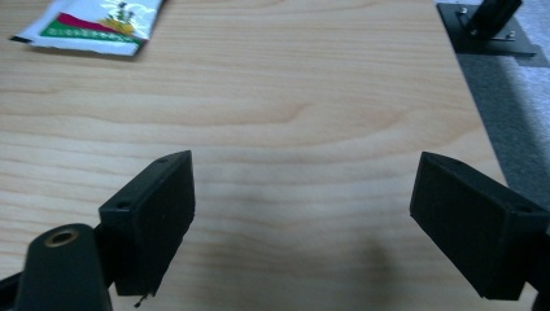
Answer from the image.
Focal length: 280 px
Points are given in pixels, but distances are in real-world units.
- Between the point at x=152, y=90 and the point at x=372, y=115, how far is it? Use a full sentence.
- The 3D distance between the point at x=372, y=115 and the point at x=152, y=90 comes to 0.119 metres.
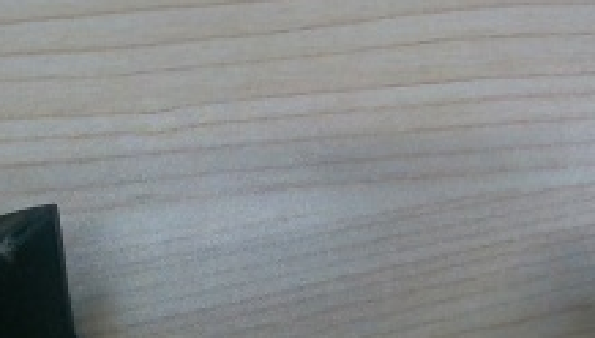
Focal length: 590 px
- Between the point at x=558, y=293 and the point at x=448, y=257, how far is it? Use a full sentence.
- The 3D distance between the point at x=448, y=257 and the point at x=558, y=293 comes to 0.023 metres.
